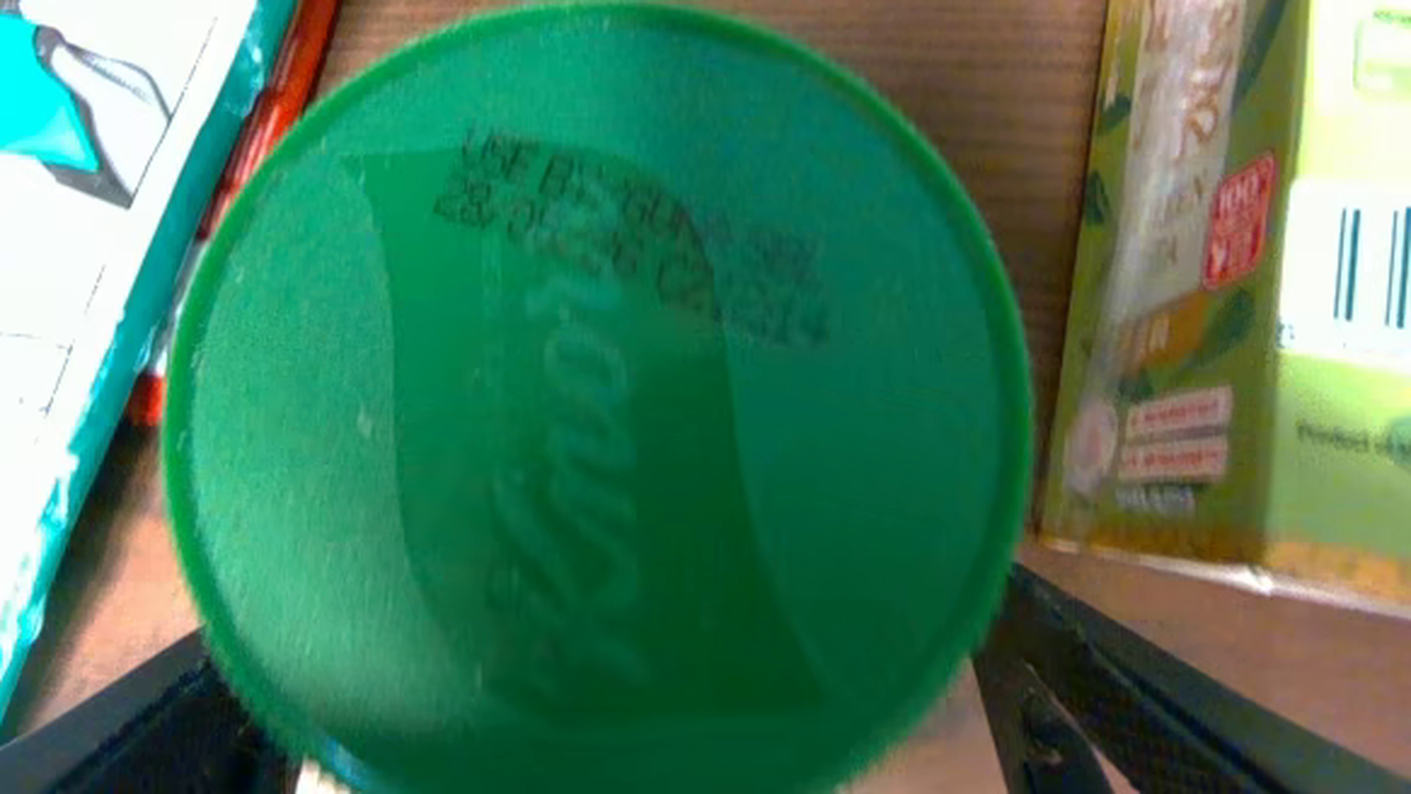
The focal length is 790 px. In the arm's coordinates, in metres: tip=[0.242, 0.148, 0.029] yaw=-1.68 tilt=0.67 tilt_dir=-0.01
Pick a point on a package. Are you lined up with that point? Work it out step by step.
Package: at (1230, 446)
Going straight down, the gripper lands at: (627, 643)
Offset right in the picture ≈ 0.069 m
Offset up in the picture ≈ 0.023 m
Picture right, in the arm's axes = (cos(yaw), sin(yaw)) = (cos(-1.68), sin(-1.68)) = (-0.109, -0.994)
Picture up, in the arm's axes = (-sin(yaw), cos(yaw)) = (0.994, -0.109)
Move = offset right · picture right + offset up · picture up = 0.069 · (-0.109, -0.994) + 0.023 · (0.994, -0.109) = (0.015, -0.071) m
Goal = tip + move = (0.242, 0.148) + (0.015, -0.071) = (0.257, 0.077) m
Length of the move = √(0.015² + (-0.071)²) = 0.073 m
Lined up (within 0.02 m)? 0.073 ≥ 0.02, so no
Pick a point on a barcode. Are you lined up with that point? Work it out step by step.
Barcode: at (1349, 238)
Going straight down, the gripper lands at: (627, 643)
Offset right in the picture ≈ 0.080 m
Offset up in the picture ≈ 0.044 m
Picture right, in the arm's axes = (cos(yaw), sin(yaw)) = (cos(-1.68), sin(-1.68)) = (-0.109, -0.994)
Picture up, in the arm's axes = (-sin(yaw), cos(yaw)) = (0.994, -0.109)
Move = offset right · picture right + offset up · picture up = 0.080 · (-0.109, -0.994) + 0.044 · (0.994, -0.109) = (0.035, -0.084) m
Goal = tip + move = (0.242, 0.148) + (0.035, -0.084) = (0.277, 0.064) m
Length of the move = √(0.035² + (-0.084)²) = 0.091 m
Lined up (within 0.02 m)? 0.091 ≥ 0.02, so no
